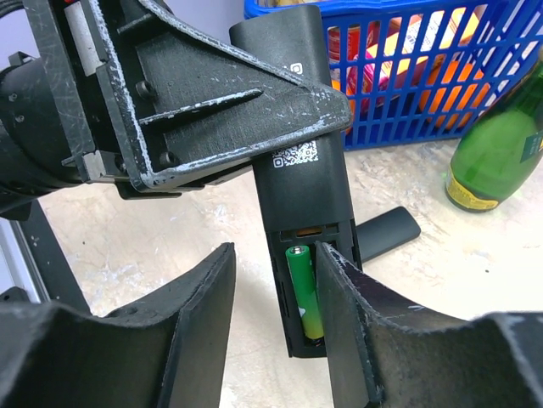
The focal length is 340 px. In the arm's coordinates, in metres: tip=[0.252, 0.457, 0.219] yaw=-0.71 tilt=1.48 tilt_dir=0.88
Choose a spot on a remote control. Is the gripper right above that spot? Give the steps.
Remote control: at (301, 170)
Spot straight below the gripper: (275, 249)
Gap right in the image ≈ 0.014 m
Gap up in the image ≈ 0.020 m
Image right, in the arm's axes = (cos(yaw), sin(yaw)) = (cos(-0.71), sin(-0.71)) = (0.758, -0.652)
Image up, in the arm's axes = (-sin(yaw), cos(yaw)) = (0.652, 0.758)
Move = gap right · image right + gap up · image up = 0.014 · (0.758, -0.652) + 0.020 · (0.652, 0.758) = (0.024, 0.006) m
Goal = tip + move = (0.252, 0.457) + (0.024, 0.006) = (0.276, 0.463) m
Distance to move = √(0.024² + 0.006²) = 0.025 m
Lined up (within 0.02 m)? 0.025 ≥ 0.02, so no
